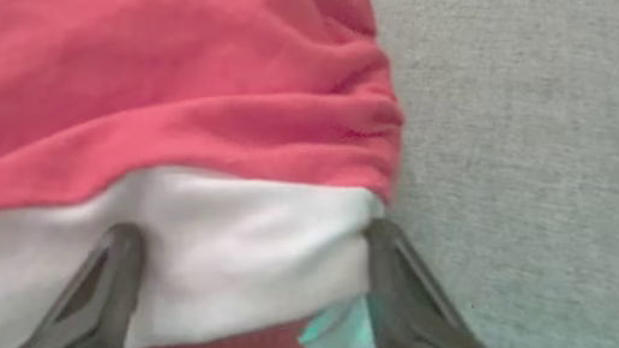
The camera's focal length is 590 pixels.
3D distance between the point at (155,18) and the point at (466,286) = 87mm
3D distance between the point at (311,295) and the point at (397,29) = 126mm
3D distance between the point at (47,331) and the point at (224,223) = 34mm
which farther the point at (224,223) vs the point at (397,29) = the point at (397,29)
